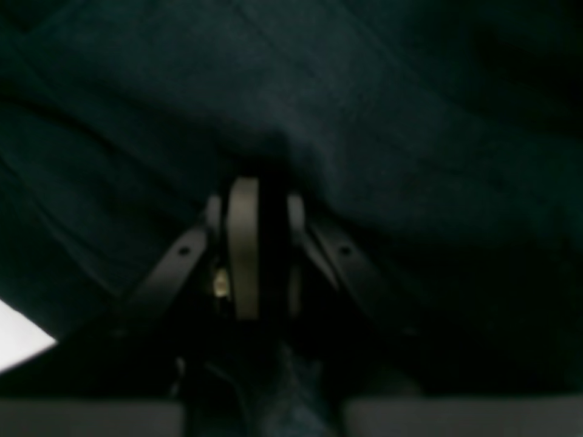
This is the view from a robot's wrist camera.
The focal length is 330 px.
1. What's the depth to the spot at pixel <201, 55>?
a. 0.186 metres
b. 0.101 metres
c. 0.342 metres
b
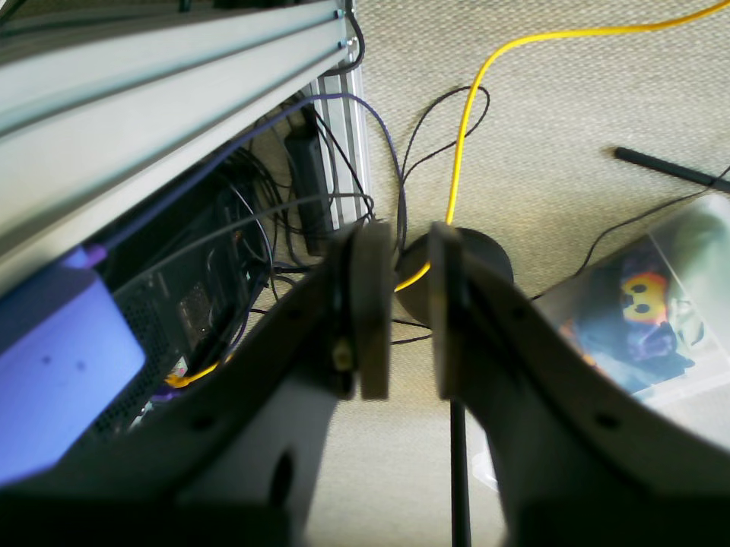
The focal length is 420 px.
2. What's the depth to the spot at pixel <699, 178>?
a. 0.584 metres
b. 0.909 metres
a
